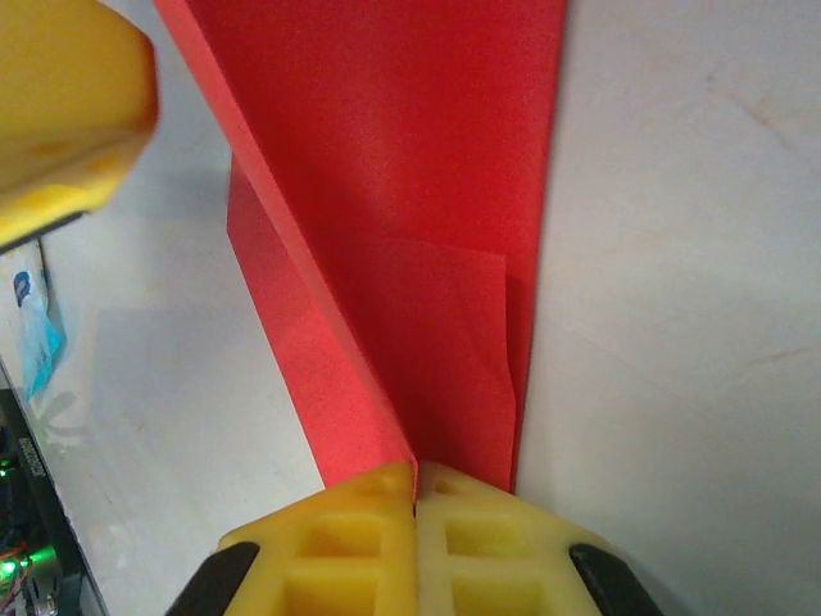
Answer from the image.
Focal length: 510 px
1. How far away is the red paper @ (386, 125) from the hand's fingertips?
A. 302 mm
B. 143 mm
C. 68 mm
C
